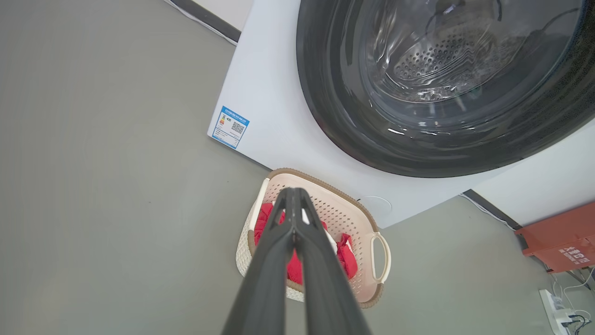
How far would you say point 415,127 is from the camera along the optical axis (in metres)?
0.463

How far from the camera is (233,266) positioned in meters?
0.445

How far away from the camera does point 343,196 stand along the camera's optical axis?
0.572 meters

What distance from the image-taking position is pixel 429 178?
0.547 metres

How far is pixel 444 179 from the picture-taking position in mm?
537

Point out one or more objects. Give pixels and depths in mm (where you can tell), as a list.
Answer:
- basket [353,218]: 589 mm
- red box [562,239]
- power strip [558,311]

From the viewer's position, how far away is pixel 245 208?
1.788 ft

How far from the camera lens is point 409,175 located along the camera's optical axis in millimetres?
511

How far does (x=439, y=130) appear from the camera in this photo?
459mm

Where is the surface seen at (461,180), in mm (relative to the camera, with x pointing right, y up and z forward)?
(387, -8, 526)
